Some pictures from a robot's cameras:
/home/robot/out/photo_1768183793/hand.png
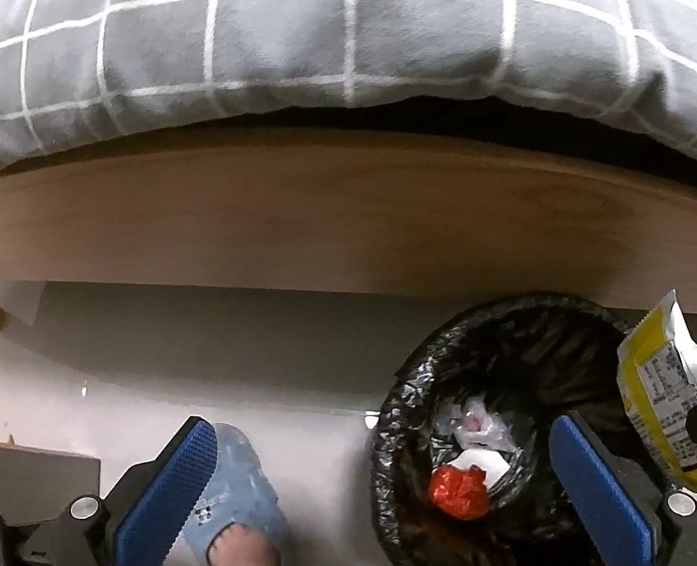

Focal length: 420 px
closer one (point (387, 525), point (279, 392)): Point (387, 525).
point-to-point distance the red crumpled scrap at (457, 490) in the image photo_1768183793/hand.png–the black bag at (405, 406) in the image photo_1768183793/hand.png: 254 mm.
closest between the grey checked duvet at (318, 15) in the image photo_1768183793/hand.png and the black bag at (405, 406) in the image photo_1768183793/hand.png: The grey checked duvet.
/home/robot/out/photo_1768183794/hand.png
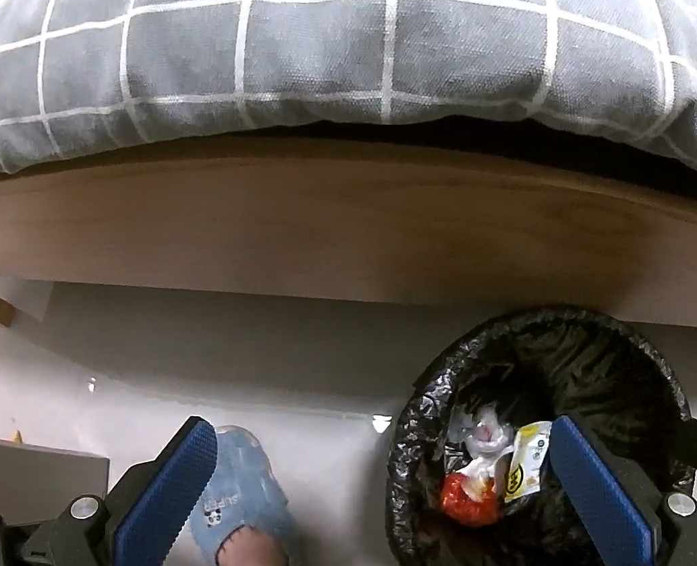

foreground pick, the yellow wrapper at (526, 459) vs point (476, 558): Point (476, 558).
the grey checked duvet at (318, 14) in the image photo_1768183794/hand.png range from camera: 112 mm.
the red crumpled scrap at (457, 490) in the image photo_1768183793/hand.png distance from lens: 447 mm.
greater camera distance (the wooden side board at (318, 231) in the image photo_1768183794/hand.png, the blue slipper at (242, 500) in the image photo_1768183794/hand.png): The blue slipper.
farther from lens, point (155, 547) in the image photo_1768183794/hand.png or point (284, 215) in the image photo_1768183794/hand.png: Point (284, 215) in the image photo_1768183794/hand.png.
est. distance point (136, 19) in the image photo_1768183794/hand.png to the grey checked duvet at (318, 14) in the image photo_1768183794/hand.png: 70 mm.
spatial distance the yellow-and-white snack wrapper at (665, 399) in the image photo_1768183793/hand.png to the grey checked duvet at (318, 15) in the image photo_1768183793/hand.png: 225 mm.
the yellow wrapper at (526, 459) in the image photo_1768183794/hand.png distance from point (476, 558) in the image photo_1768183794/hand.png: 165 mm.
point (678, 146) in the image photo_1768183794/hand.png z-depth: 117 mm.
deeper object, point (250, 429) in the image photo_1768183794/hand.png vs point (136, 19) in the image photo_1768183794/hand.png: Point (250, 429) in the image photo_1768183794/hand.png.
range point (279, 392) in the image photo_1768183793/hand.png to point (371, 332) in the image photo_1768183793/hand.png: 154 mm.
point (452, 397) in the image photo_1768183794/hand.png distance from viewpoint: 294 mm.
